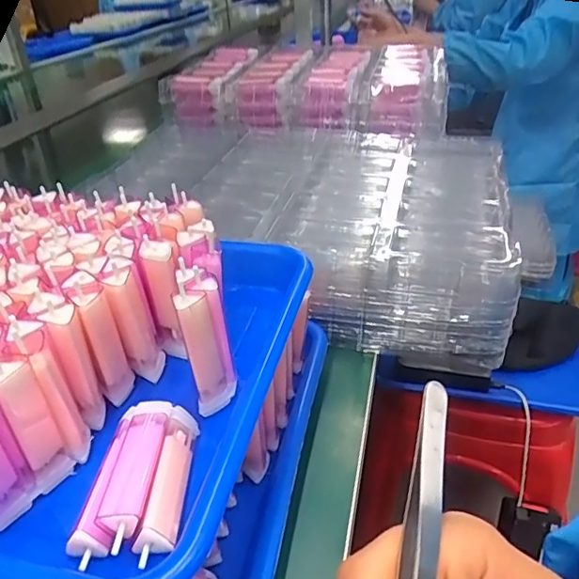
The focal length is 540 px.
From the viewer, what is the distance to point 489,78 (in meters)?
1.26

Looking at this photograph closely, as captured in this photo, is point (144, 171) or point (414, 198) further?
point (144, 171)

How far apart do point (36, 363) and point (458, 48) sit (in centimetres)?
122.1

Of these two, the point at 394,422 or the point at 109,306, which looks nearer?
the point at 109,306

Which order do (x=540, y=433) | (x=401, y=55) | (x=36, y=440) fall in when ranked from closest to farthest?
(x=36, y=440) < (x=540, y=433) < (x=401, y=55)

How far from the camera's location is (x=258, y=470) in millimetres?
326

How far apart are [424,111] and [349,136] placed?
0.546 feet

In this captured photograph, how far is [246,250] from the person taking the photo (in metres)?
0.37

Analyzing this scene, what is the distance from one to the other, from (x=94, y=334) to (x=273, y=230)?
24.3cm

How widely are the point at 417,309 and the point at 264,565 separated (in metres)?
0.21

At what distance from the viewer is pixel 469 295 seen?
0.39 metres

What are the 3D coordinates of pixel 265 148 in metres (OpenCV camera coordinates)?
(-0.030, -0.178, 0.673)

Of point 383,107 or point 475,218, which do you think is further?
point 383,107

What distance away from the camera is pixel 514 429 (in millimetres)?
743

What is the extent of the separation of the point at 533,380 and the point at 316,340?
49.7cm

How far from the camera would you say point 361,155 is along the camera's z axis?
0.63 metres

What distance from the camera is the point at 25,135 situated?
1950 millimetres

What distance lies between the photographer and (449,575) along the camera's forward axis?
0.519 feet

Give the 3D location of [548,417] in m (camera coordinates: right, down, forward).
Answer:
(0.347, 0.172, 0.717)

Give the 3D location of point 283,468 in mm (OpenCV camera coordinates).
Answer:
(-4, 109, 325)

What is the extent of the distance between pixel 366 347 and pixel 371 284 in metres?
0.06

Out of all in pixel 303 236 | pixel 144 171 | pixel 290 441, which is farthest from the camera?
pixel 144 171

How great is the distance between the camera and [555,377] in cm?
78.2
